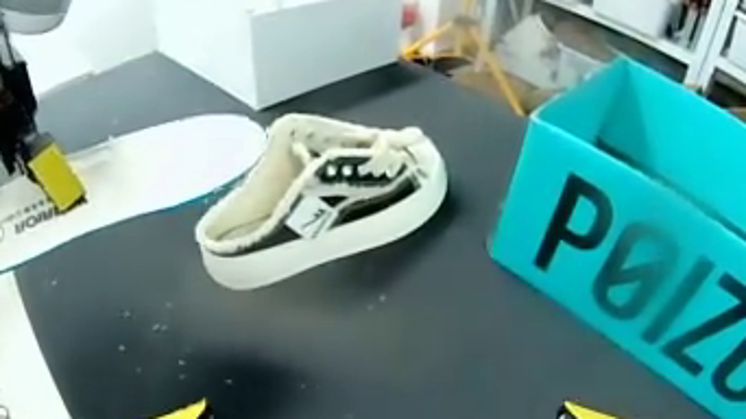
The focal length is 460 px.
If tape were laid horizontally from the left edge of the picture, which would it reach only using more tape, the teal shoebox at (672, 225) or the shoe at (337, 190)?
The teal shoebox.
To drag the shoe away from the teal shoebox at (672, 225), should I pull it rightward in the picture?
No.
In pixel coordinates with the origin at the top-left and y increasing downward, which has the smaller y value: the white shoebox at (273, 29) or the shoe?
The white shoebox.
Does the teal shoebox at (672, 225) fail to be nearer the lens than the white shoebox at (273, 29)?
No.
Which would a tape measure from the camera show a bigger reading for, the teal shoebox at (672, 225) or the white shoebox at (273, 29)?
The white shoebox.
